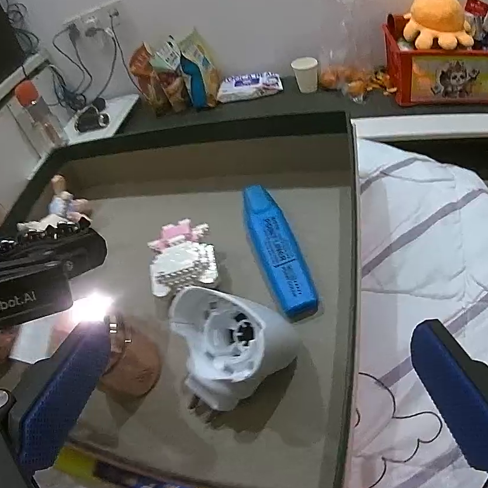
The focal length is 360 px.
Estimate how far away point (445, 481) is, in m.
0.12
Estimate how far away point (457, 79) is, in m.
0.78
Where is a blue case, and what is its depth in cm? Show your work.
Location: (279, 256)
Edges: (257, 259), (296, 242)
Apparent span = √((296 - 257)² + (259 - 242)²) = 43 px
Physical span ≈ 2.7 cm
Distance = focal length × physical span / apparent span = 360 × 2.7 / 43 = 22.6 cm
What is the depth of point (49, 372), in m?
0.08
